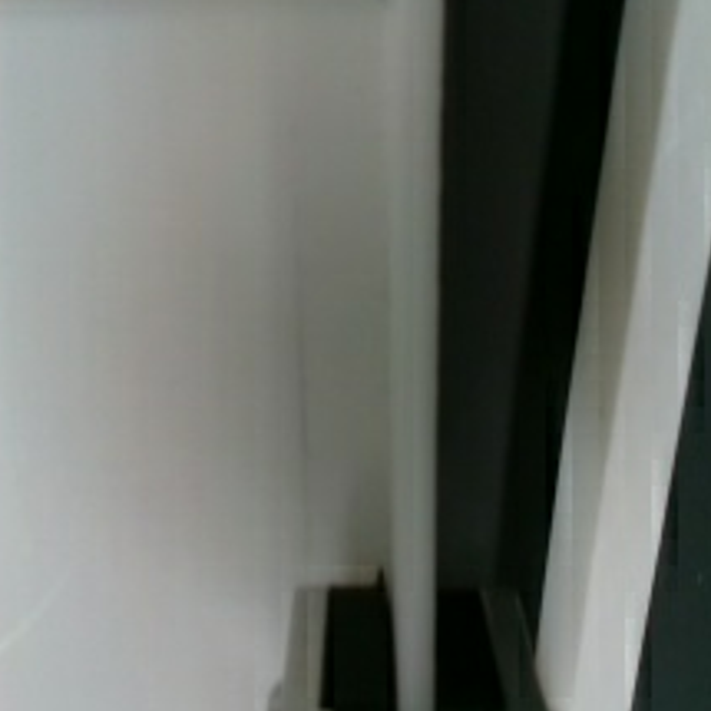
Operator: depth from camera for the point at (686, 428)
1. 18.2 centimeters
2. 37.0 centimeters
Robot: 1
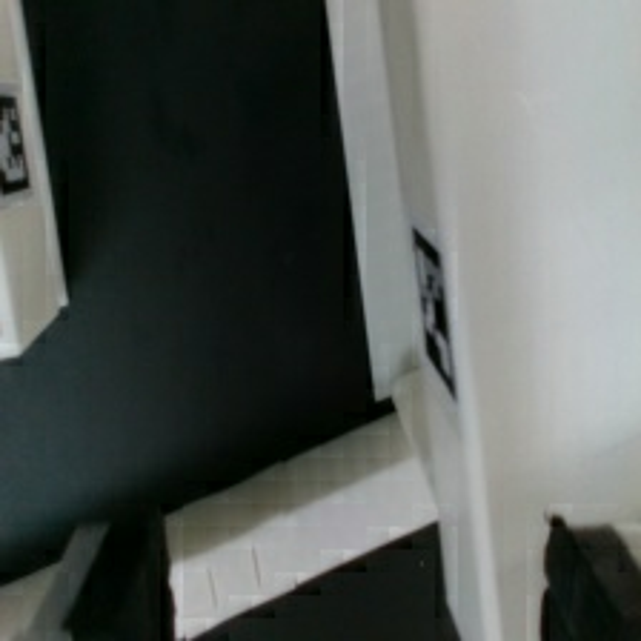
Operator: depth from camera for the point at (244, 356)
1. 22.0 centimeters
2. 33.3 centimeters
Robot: 1
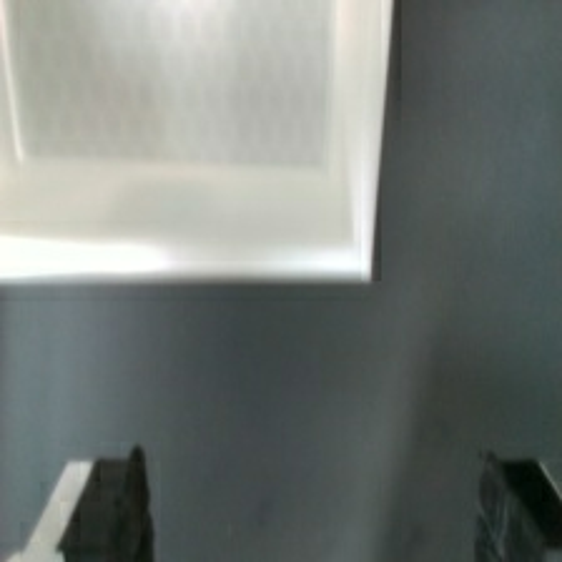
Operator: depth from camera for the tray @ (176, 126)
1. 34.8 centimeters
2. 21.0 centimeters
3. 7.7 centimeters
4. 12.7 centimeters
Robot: 4
